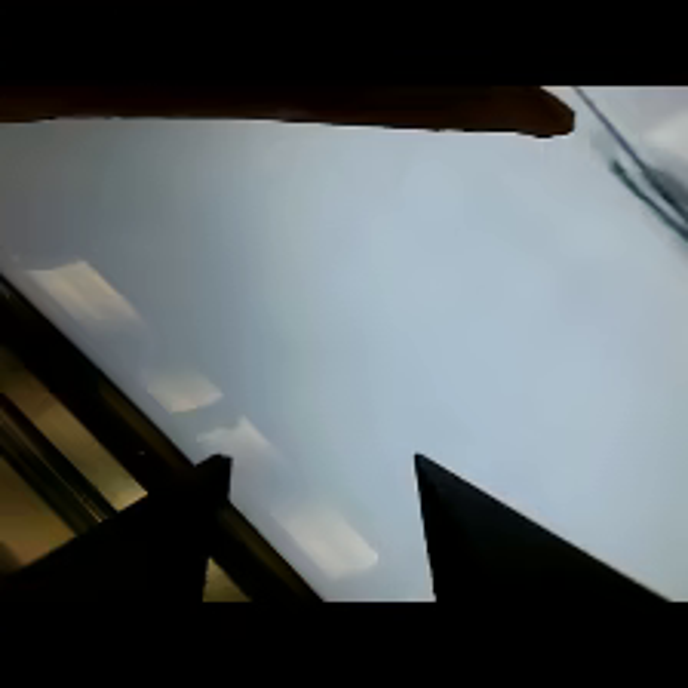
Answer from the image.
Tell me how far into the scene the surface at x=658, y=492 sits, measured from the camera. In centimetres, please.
Around 34.5cm

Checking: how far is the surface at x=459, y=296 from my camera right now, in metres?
Around 0.352m

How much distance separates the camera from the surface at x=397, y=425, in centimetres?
Around 36.0cm

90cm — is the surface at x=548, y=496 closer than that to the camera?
Yes

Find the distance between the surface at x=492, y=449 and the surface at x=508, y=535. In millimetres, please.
Around 243mm

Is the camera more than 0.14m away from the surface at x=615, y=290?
Yes

